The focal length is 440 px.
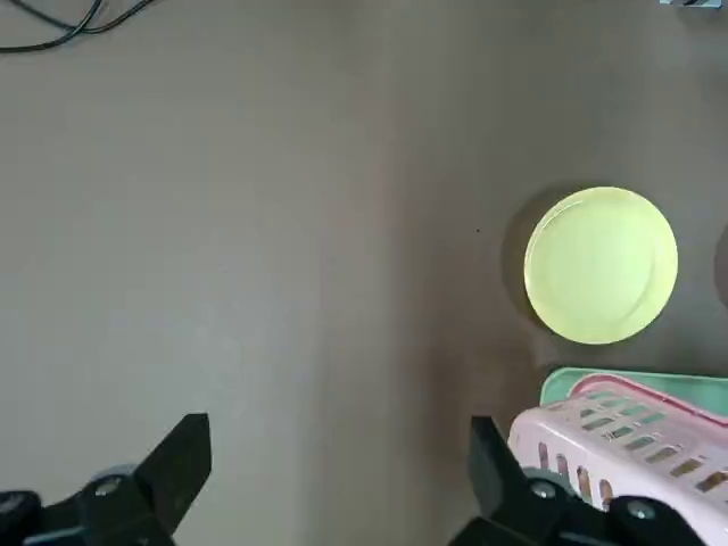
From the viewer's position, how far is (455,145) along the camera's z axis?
0.51m

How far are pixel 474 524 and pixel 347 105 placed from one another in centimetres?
49.0

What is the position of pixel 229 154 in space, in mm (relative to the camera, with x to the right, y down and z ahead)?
(-156, -143, 503)

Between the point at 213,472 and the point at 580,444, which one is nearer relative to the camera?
the point at 580,444

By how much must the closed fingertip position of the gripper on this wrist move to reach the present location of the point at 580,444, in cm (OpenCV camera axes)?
(15.6, 6.3, 14.5)

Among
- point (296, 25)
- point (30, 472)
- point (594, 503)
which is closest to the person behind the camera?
point (594, 503)

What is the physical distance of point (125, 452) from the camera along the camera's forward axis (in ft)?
1.76

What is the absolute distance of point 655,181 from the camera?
1.716ft

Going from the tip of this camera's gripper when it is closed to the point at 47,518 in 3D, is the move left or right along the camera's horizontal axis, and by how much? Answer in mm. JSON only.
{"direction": "left", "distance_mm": 61}

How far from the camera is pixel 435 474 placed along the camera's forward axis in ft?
1.81

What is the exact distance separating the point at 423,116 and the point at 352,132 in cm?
8.4

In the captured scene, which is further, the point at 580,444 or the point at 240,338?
the point at 240,338

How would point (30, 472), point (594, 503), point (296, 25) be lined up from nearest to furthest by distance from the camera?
point (594, 503), point (296, 25), point (30, 472)

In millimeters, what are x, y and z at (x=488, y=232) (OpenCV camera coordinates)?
(145, -55, 523)

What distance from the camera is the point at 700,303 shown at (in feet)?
1.78

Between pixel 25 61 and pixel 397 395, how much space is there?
56.8cm

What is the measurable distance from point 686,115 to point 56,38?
72.5cm

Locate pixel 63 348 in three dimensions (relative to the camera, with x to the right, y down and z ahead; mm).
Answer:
(-360, 83, 520)

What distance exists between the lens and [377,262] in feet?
1.71

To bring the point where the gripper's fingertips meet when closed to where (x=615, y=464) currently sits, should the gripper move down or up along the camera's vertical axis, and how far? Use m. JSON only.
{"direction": "down", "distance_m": 0.067}

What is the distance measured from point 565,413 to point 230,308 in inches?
14.60

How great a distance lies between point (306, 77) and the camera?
0.50m

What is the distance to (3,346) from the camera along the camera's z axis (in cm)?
51.8

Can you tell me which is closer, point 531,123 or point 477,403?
point 531,123

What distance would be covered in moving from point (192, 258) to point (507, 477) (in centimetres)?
47.8

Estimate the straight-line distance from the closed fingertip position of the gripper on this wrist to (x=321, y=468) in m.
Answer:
0.43

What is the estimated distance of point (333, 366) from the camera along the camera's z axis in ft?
1.75
